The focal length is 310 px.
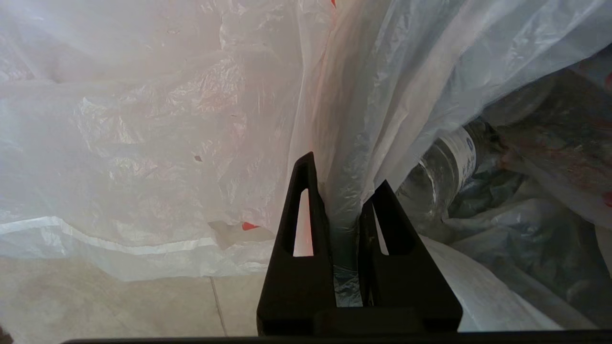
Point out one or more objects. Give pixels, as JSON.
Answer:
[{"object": "bottle", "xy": [445, 167]}]

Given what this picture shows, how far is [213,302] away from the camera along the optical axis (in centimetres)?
46.1

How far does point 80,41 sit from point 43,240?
0.180 m

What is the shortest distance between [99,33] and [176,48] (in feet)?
0.221

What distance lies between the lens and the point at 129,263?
0.277m

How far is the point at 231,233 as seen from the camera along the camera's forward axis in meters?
0.278

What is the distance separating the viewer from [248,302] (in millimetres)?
469

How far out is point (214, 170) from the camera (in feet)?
0.866

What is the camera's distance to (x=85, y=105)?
0.249 m

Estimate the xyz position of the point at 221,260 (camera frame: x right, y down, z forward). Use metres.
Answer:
(-0.075, 0.076, 0.287)

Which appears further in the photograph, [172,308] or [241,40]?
[172,308]

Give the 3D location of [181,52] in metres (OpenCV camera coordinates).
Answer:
(-0.099, -0.101, 0.256)

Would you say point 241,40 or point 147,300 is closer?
point 241,40

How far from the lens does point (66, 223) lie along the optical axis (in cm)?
27.7

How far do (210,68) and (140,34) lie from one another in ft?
0.245

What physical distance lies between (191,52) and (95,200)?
0.151 m

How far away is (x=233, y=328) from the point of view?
47.0 centimetres
